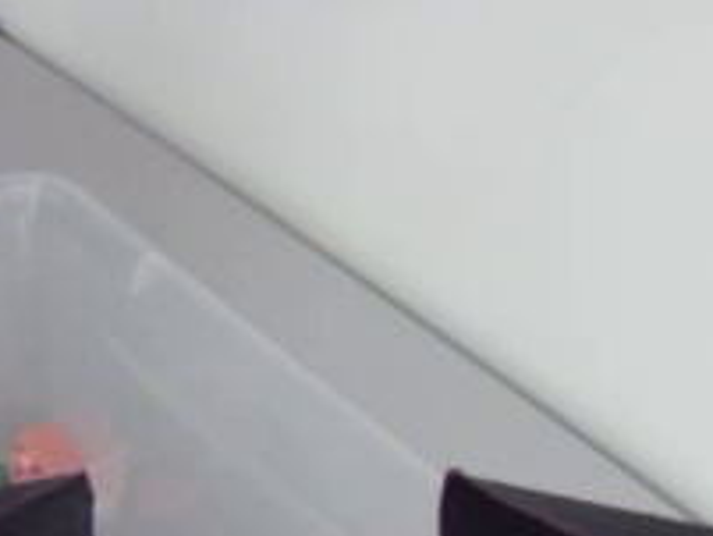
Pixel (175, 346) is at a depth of 26.0 cm.
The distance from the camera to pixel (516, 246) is 48.6 cm.
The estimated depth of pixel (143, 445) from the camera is 29.4 cm.
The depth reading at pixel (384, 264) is 55.6 cm.
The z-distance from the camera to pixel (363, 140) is 52.2 cm.
